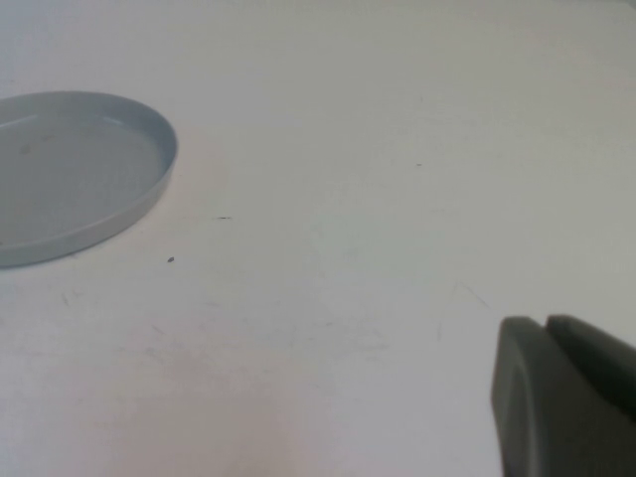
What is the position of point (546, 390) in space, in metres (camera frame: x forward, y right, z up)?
(0.088, 0.035, -0.021)

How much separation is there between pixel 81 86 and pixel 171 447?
0.32 m

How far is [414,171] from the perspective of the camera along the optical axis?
391 mm

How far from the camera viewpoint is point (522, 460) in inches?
2.78

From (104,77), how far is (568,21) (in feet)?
1.48

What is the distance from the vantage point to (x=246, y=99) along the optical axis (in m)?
0.46

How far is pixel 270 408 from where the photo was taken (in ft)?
0.82

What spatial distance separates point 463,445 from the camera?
0.24 meters

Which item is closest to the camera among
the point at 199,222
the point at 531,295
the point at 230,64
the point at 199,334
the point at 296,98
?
the point at 199,334

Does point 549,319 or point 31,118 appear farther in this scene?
point 31,118

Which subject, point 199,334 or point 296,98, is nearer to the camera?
point 199,334

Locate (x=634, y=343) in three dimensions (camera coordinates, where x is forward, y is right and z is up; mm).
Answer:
(286, 154, -47)

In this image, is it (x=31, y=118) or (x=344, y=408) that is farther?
(x=31, y=118)

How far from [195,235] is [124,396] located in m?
0.11

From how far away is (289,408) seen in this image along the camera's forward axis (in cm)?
25.1

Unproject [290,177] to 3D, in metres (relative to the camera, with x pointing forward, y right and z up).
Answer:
(0.380, -0.012, 0.043)

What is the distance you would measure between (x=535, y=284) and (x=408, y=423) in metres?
0.11

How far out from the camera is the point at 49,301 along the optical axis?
0.29m

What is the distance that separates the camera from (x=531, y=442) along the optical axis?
7.5 centimetres

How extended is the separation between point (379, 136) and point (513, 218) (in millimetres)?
115

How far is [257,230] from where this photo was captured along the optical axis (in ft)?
1.11

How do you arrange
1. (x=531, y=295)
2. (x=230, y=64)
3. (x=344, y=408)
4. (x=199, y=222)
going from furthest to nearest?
(x=230, y=64) > (x=199, y=222) > (x=531, y=295) > (x=344, y=408)

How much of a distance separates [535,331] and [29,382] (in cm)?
22.3
